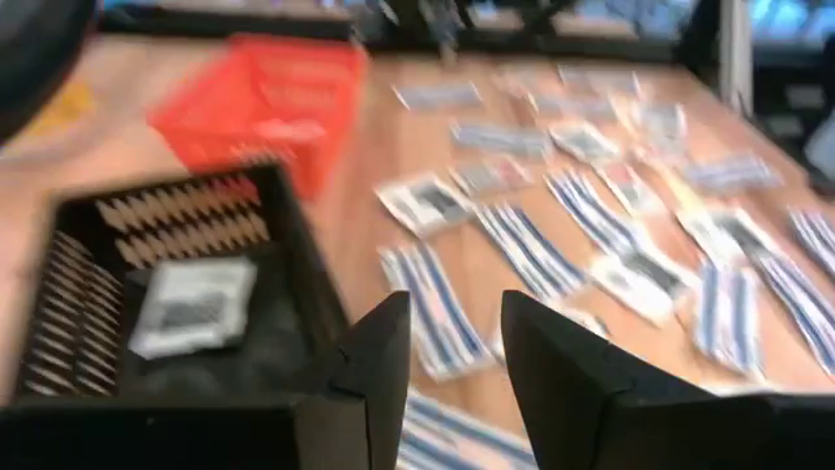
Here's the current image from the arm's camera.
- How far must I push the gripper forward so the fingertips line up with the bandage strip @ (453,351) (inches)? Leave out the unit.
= 3.6
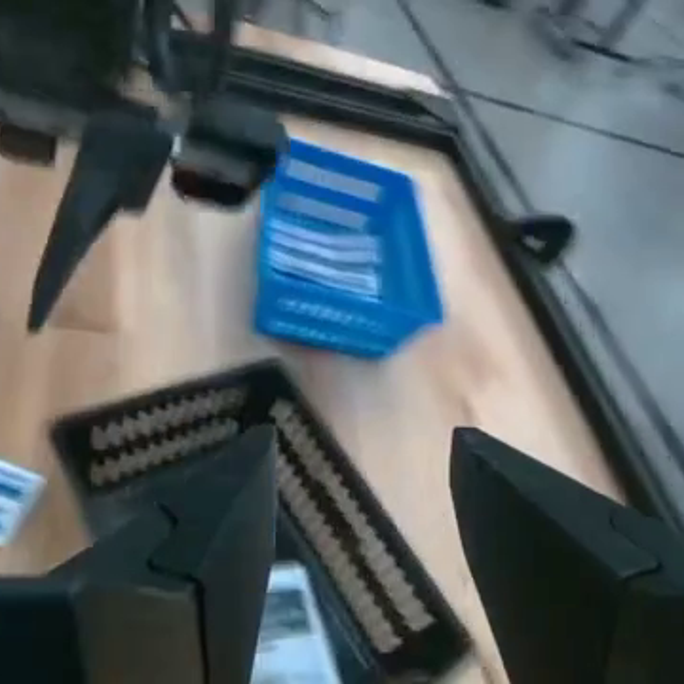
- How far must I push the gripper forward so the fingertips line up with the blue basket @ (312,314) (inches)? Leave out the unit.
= 9.8
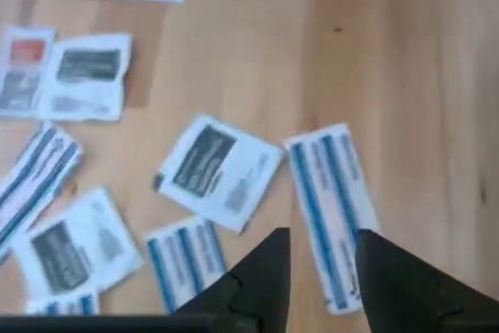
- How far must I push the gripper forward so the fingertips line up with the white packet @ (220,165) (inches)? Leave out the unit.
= 3.3
